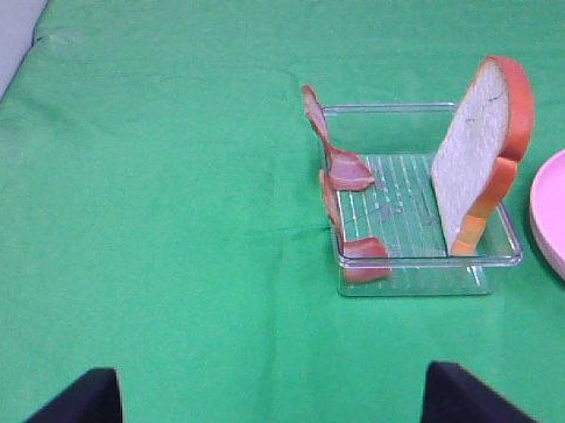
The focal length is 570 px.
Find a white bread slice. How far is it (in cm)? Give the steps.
Pixel: (487, 139)
Edges: (444, 233), (521, 67)
Size in the image = √((521 - 444)² + (233 - 67)²) = 183 px
Actual size ≈ 13.8 cm
Distance = focal length × actual size / size in the image = 570 × 13.8 / 183 = 43.0 cm
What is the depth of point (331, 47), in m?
0.689
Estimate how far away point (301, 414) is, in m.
0.383
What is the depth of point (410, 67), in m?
0.662
